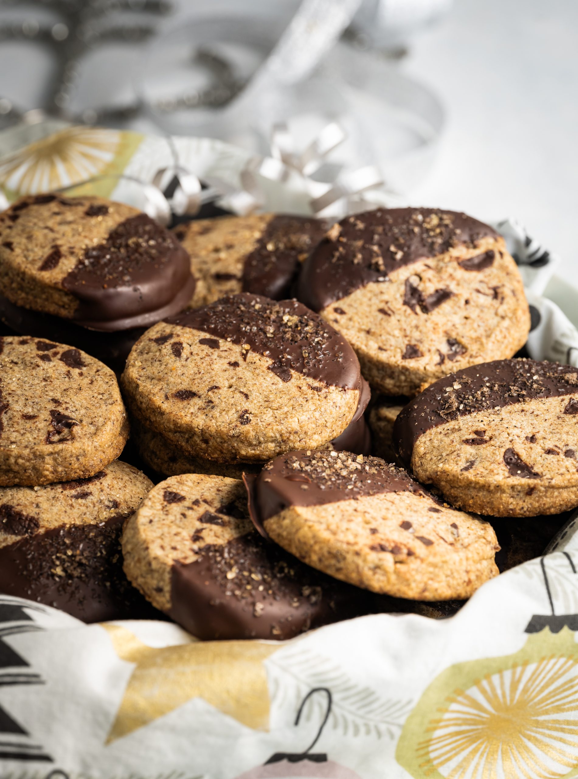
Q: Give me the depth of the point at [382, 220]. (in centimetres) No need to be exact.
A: Roughly 33 cm from the viewpoint.
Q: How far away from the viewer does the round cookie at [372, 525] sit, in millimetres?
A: About 246 mm.
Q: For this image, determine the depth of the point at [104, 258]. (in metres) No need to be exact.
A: I'd estimate 0.30 m.
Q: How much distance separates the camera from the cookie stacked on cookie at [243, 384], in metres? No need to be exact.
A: Estimated at 0.28 m.
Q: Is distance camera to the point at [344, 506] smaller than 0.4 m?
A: yes
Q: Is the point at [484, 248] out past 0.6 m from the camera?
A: no
